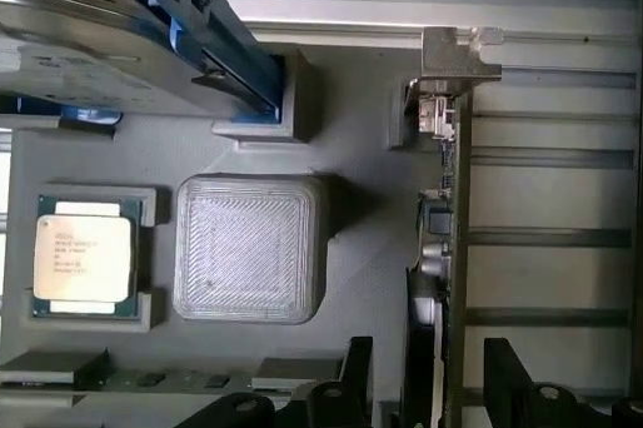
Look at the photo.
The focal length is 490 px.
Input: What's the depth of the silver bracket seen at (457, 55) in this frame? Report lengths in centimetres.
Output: 11.7cm
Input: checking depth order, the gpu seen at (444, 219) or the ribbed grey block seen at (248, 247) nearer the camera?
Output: the ribbed grey block
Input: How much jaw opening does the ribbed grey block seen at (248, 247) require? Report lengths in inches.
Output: 1.1in
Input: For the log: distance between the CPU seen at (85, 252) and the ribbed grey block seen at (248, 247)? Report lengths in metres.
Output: 0.165m
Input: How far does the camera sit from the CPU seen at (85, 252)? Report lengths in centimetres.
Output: 21.6cm
